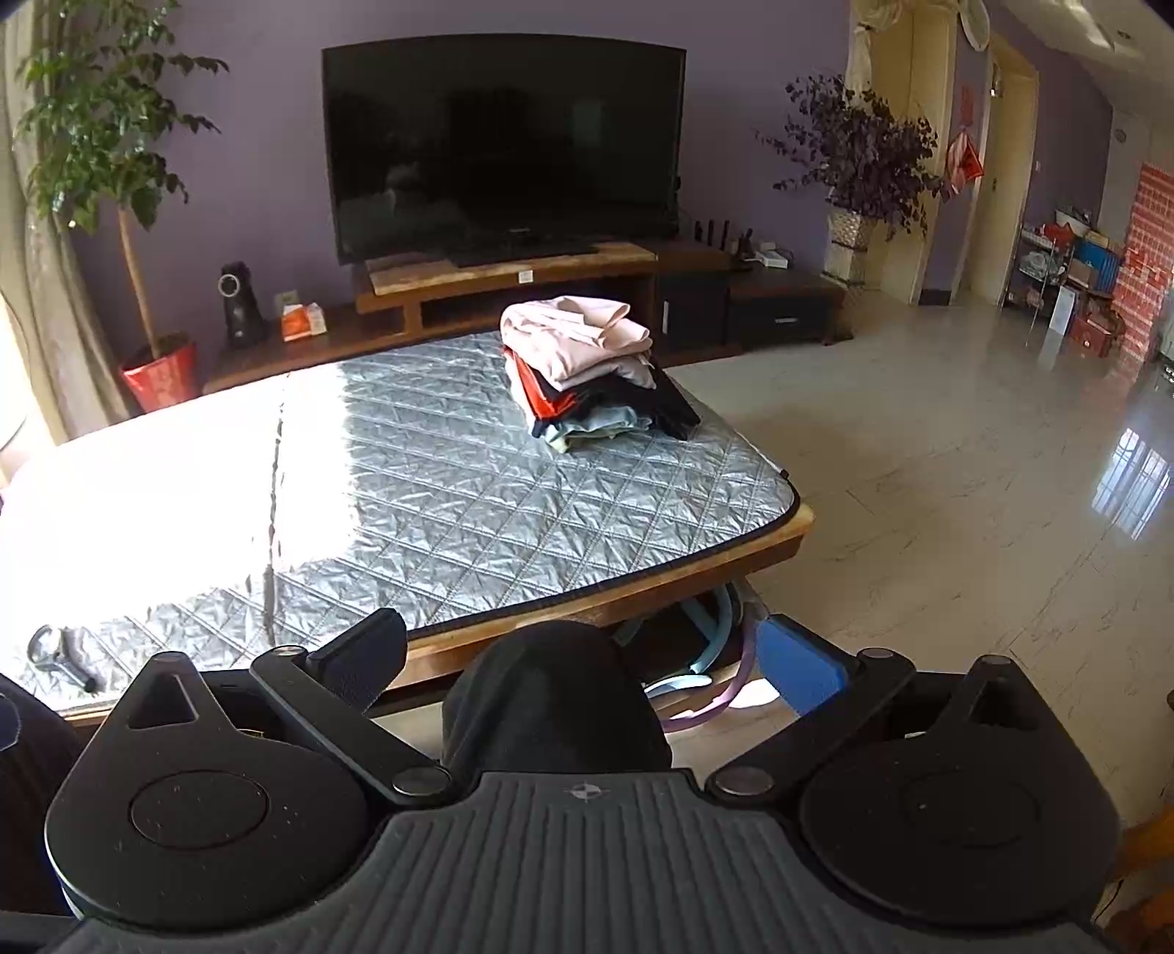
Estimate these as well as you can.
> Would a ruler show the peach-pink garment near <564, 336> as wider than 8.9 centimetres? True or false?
True.
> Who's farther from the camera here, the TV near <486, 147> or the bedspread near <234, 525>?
The TV.
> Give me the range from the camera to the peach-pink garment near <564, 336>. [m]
0.655 metres.
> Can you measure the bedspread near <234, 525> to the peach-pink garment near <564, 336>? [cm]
48.1 centimetres.
